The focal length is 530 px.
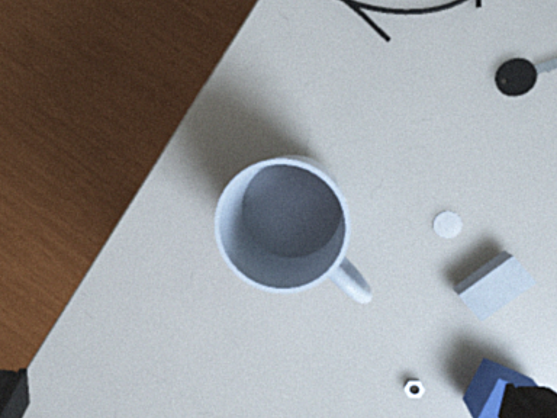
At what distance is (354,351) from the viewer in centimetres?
42.4

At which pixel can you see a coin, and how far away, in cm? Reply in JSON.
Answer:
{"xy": [447, 224], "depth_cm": 40.4}

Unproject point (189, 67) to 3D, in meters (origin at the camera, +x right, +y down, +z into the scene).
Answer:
(-0.200, -0.315, 1.160)

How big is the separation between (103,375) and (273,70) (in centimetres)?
29.3

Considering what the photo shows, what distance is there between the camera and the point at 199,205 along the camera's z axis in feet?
1.380

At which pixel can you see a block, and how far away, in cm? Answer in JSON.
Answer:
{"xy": [493, 285], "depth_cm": 38.9}

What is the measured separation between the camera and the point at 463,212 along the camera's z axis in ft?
1.325

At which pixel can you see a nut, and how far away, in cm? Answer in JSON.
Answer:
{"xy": [414, 392], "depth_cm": 42.1}

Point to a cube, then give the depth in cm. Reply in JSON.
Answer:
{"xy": [491, 392], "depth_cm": 38.3}

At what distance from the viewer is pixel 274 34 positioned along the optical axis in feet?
1.309

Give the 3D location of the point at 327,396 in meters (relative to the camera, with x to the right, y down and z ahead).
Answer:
(0.038, 0.150, 0.431)

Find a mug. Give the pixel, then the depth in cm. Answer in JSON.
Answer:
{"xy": [287, 228], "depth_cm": 41.3}

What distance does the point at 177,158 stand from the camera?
0.417m

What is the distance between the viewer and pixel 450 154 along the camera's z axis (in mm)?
399

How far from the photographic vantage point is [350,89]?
1.311ft

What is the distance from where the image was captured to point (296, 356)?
429 mm

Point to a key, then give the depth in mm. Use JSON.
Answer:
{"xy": [524, 74], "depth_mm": 385}
